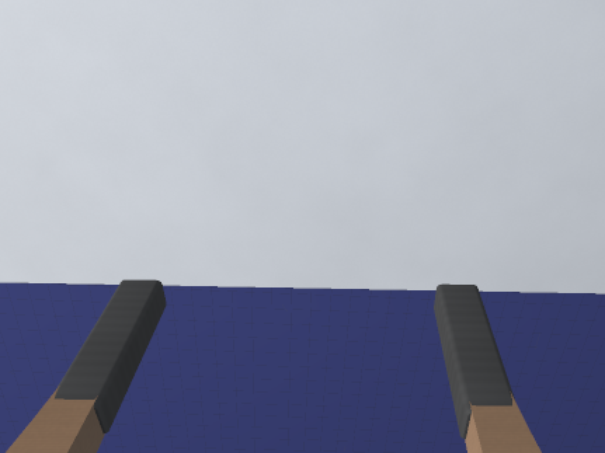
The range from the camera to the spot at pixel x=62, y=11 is 19.4 centimetres.
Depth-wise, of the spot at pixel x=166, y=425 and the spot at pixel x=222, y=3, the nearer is the spot at pixel x=222, y=3.
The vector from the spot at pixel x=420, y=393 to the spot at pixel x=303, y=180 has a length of 14.7 centimetres.
